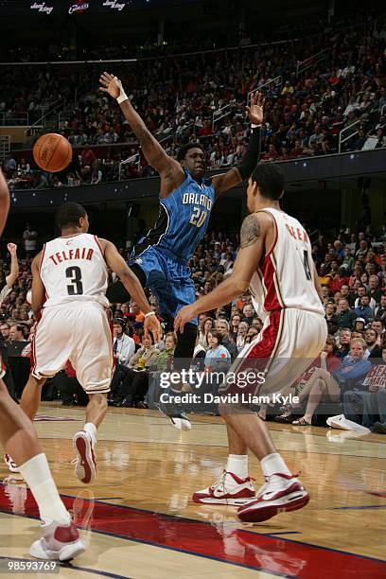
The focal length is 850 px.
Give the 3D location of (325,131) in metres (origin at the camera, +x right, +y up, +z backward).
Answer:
(3.08, 3.67, -19.64)

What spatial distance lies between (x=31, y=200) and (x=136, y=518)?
73.6 feet

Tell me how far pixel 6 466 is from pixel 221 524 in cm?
277

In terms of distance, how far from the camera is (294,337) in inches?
177

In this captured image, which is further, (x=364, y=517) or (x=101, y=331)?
(x=101, y=331)

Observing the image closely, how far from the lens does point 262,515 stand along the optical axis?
4305 millimetres

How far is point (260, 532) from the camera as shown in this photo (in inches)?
168

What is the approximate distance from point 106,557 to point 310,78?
67.7ft

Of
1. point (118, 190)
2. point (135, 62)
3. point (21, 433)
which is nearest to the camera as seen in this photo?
point (21, 433)

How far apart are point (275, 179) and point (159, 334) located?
1555mm

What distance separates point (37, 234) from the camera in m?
30.5

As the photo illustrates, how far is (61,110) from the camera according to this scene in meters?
31.2

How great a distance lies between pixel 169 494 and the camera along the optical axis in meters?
5.36

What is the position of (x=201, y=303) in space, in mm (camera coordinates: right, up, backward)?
(47, -71, -4418)

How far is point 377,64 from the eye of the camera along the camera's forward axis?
2058 centimetres

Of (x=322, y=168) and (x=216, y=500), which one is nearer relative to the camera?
(x=216, y=500)

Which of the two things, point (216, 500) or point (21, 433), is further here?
point (216, 500)

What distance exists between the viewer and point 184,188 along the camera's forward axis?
7.11 meters

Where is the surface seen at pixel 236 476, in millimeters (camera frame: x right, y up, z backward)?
(265, -1124, -5105)

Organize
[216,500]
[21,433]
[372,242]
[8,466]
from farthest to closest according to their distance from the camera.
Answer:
[372,242] → [8,466] → [216,500] → [21,433]

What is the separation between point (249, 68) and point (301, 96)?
4.85 metres

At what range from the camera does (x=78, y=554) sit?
3.38m

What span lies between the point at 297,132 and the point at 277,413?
10018mm
